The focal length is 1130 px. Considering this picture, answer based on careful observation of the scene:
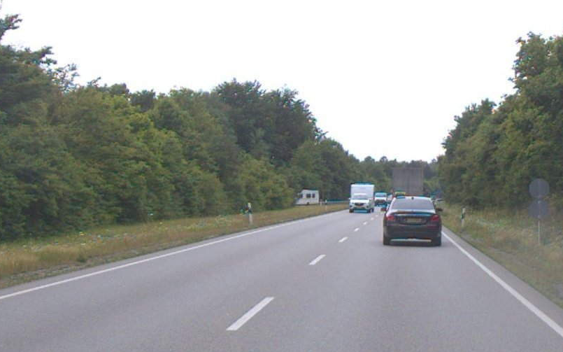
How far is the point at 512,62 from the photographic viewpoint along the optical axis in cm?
7739

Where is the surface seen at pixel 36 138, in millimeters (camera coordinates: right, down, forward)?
(-10896, -1575, 52270)

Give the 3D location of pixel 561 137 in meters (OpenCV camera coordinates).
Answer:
(11.90, -1.56, 47.03)

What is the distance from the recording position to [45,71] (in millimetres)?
57678

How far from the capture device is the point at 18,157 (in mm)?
47495

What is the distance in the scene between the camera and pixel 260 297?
17.0m

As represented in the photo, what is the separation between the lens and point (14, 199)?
43.5 m

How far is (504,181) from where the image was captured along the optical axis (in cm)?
7373

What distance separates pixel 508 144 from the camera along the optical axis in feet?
229

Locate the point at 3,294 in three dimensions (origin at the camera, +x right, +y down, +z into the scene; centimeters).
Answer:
(-412, 169, 1742)

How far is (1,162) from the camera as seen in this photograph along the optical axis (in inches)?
1817

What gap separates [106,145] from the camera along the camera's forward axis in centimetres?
7215
